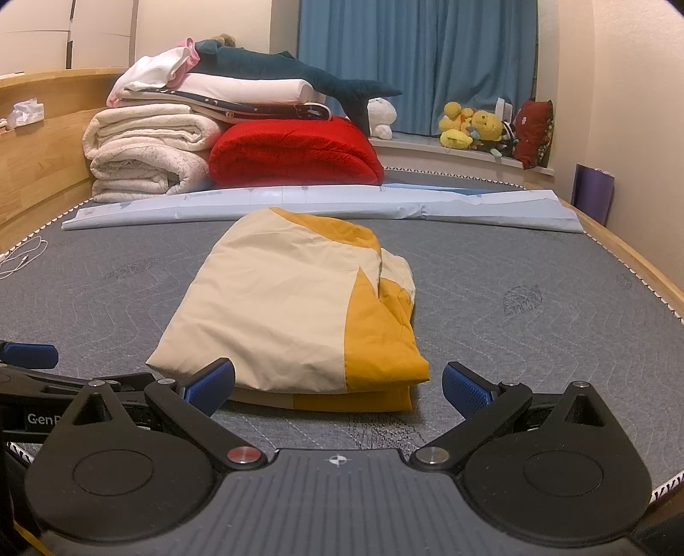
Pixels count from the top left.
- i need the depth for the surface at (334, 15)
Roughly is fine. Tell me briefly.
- The surface at (334, 15) sits about 161cm away.
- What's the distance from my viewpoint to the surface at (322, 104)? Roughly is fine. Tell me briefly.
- Close to 102cm.
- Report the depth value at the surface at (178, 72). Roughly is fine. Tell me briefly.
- Around 91cm.
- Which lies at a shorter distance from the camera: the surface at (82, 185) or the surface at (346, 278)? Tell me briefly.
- The surface at (346, 278) is the nearer one.
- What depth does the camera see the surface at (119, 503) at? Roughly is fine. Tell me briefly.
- Close to 3cm.
